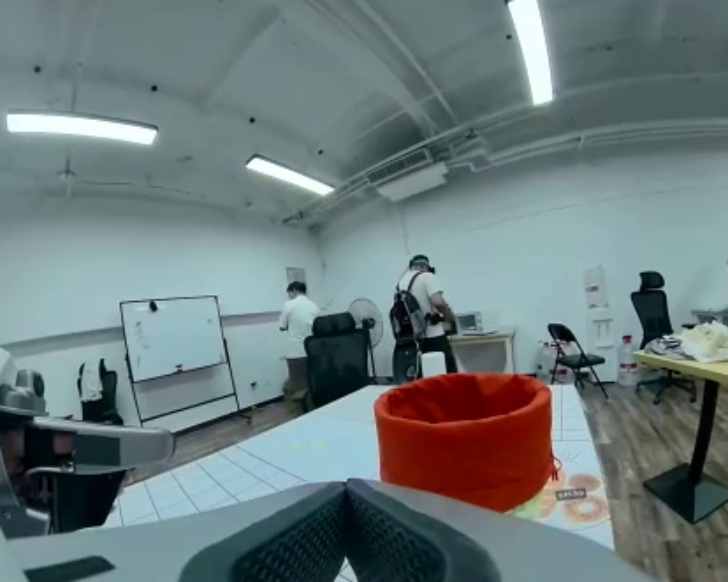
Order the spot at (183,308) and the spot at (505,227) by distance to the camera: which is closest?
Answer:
the spot at (183,308)
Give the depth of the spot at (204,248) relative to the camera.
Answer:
11.3 feet
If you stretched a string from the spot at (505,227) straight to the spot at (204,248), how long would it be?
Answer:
13.3 feet
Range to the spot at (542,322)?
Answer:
9.8 feet
